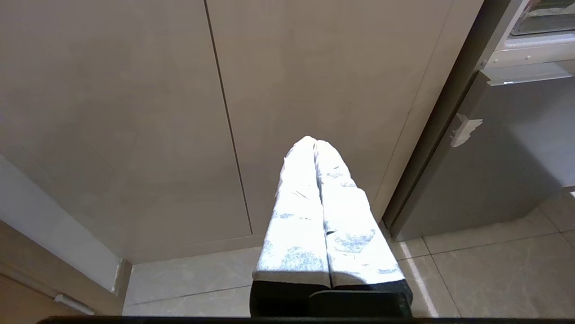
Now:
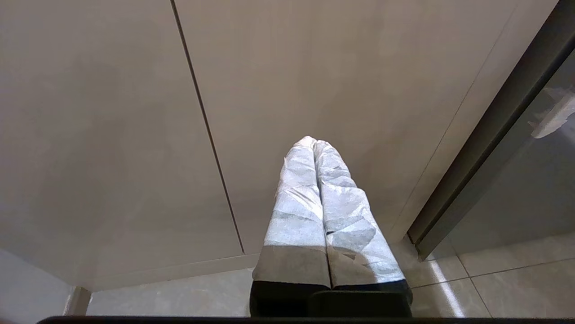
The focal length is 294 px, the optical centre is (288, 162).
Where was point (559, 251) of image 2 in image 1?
[504, 234]
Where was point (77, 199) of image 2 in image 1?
[140, 188]
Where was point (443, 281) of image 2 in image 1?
[409, 257]
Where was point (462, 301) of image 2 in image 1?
[423, 272]
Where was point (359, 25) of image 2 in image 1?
[329, 79]
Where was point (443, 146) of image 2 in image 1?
[398, 151]
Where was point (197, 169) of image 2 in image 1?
[223, 167]
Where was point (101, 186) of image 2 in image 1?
[157, 179]
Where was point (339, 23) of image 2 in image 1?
[316, 78]
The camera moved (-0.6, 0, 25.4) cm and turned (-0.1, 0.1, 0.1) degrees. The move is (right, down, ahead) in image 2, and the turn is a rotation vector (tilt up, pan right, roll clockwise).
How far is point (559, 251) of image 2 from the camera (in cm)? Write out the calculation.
In image 1: (504, 234)
Lens distortion: small
With the camera's turn undone = (504, 234) rotated by (0.1, -0.1, -0.1) degrees = (503, 233)
Parallax in x = 503 - 559 = -56 px
Pixels from centre = 503 - 288 = 215 px
Depth = (focal length * move right - pixels from centre * move ahead) / parallax = (294 * (-0.6) - 215 * 25.4) / (-56) = (-176.4 - 5461) / (-56) = -5637.4 / (-56) = 100.7 cm
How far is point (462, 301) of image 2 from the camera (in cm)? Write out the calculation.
In image 1: (423, 272)
Lens distortion: small
With the camera's turn undone = (423, 272) rotated by (0.1, -0.1, -0.1) degrees = (422, 271)
Parallax in x = 422 - 462 = -40 px
Pixels from centre = 422 - 288 = 134 px
Depth = (focal length * move right - pixels from centre * move ahead) / parallax = (294 * (-0.6) - 134 * 25.4) / (-40) = (-176.4 - 3403.6) / (-40) = -3580 / (-40) = 89.5 cm
